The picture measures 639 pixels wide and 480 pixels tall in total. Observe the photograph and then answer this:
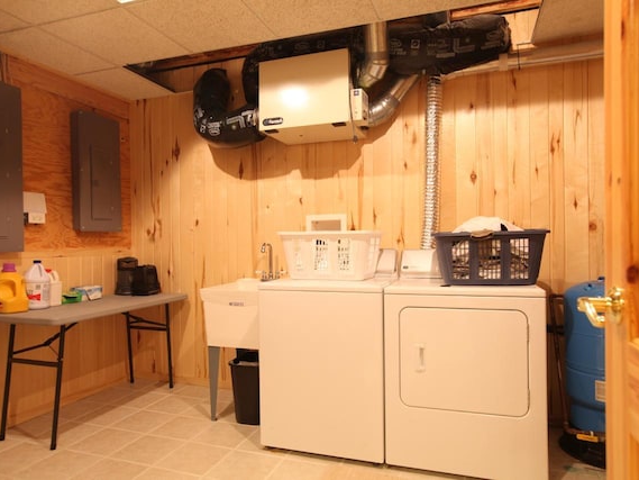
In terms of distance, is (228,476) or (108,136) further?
(108,136)

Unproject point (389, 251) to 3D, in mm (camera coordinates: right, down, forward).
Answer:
(454, 73, 2854)

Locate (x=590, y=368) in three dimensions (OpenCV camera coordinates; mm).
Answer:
(1366, 646, 2209)

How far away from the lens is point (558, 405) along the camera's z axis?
2.71m

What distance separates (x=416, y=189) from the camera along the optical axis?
293 cm

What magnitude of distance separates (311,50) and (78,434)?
280 cm

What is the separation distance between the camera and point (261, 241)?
334 cm

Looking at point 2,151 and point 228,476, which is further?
point 2,151

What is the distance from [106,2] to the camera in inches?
87.1

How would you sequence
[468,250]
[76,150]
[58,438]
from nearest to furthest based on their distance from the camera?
1. [468,250]
2. [58,438]
3. [76,150]

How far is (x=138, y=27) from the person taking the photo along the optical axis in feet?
8.11

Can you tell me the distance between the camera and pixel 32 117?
2.94 metres

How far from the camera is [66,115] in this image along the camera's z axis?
3197 mm

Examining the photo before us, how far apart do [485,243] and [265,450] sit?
1641 mm

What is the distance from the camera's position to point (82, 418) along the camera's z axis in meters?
2.88

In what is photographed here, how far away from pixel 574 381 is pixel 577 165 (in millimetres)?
1262

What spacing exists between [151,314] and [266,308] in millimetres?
1689

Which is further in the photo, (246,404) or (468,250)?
(246,404)

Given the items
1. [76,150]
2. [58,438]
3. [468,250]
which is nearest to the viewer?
[468,250]

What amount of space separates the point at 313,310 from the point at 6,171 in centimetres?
207

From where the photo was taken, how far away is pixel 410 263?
8.70 ft

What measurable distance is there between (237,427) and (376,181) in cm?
185

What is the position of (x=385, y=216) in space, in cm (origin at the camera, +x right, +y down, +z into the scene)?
(46, -16, 301)
